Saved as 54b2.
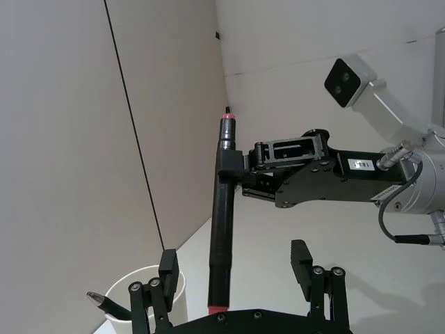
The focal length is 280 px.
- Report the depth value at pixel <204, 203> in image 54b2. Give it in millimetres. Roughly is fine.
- Approximately 686 mm.
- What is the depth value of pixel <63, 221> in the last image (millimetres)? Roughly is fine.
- Approximately 359 mm.
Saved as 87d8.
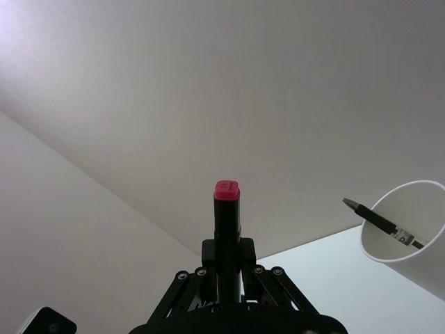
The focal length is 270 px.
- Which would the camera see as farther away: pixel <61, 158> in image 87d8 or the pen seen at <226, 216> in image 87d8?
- Pixel <61, 158> in image 87d8.
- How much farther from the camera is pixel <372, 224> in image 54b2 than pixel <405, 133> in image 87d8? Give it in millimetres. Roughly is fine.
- 221 mm.
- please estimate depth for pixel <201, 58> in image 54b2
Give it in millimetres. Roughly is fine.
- Approximately 680 mm.
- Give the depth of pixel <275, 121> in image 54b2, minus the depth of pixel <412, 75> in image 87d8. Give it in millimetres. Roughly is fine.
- 467 mm.
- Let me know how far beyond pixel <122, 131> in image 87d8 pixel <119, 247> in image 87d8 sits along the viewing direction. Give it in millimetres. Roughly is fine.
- Approximately 147 mm.
